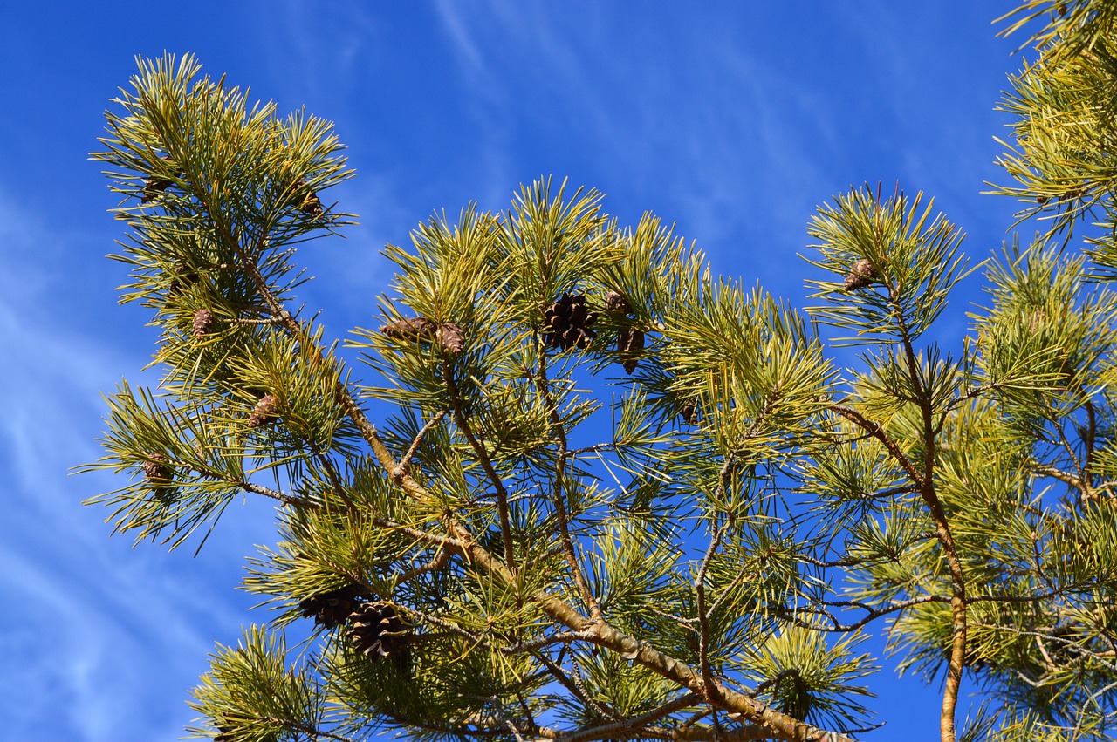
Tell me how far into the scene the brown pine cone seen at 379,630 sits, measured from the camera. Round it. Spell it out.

One hundred six centimetres

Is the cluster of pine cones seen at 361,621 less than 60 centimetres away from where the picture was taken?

No

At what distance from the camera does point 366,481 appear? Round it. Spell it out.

One hundred five centimetres

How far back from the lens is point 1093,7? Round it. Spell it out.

Ninety-five centimetres

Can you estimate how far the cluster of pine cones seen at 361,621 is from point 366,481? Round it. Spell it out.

Ten centimetres

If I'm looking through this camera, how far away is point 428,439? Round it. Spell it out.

One hundred fourteen centimetres

